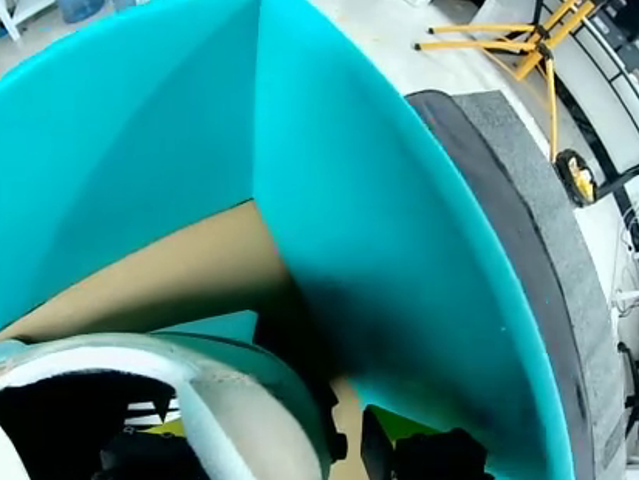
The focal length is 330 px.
Measured from the camera, point (206,395) is 56mm away.
By my estimate, point (294,104) is 92mm from the camera.
From the viewpoint of this photo, point (191,90) is 90mm away.
The camera sees point (570,301) at a depth of 235mm.
The front-to-back separation from point (172,355) back to point (523,168) is 195mm.
